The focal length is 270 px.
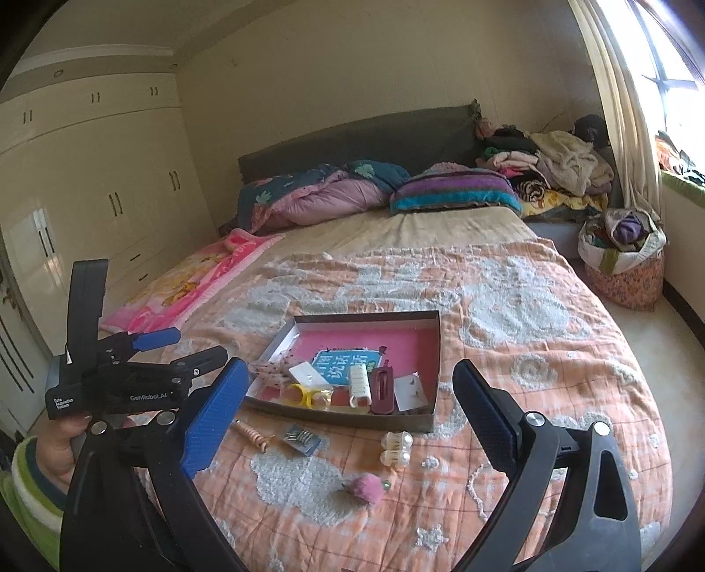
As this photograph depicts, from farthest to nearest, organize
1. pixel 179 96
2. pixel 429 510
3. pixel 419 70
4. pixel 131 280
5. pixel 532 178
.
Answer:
pixel 179 96, pixel 131 280, pixel 419 70, pixel 532 178, pixel 429 510

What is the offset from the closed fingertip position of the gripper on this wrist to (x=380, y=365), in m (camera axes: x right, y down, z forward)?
(0.048, 0.089, 0.298)

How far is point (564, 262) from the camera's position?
56.0 centimetres

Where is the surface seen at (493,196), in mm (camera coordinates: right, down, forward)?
(661, -428, 1073)

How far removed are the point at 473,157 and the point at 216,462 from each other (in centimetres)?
218.6

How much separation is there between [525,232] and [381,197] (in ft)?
2.640

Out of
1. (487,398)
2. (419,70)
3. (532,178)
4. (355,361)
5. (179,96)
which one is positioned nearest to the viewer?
(487,398)

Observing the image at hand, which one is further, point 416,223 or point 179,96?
point 179,96

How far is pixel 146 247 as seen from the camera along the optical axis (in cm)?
201.0

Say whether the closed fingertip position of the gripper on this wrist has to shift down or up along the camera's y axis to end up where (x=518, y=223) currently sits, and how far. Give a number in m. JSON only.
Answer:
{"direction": "up", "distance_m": 0.280}

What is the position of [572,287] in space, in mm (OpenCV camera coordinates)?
(500, -2, 458)

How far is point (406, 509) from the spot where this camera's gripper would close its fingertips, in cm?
23.1

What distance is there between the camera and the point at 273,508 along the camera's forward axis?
24.0 centimetres

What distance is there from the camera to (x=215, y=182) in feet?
8.449

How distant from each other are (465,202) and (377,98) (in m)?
1.452

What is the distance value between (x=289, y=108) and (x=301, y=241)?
1696 mm

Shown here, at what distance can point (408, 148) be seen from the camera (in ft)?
6.028

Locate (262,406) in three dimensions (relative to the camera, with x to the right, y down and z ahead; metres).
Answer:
(-0.135, 0.181, 0.370)

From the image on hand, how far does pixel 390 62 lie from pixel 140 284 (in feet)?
9.709

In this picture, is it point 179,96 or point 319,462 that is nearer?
point 319,462

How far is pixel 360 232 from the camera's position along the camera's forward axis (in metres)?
1.140

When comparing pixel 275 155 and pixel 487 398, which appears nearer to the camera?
pixel 487 398

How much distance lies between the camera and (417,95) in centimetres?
176.3

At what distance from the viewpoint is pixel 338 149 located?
6.548 ft

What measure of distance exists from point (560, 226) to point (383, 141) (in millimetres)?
1420

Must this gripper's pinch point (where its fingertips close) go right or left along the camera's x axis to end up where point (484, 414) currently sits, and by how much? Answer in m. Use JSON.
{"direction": "right", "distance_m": 0.047}

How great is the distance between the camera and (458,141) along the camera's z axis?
5.588 ft
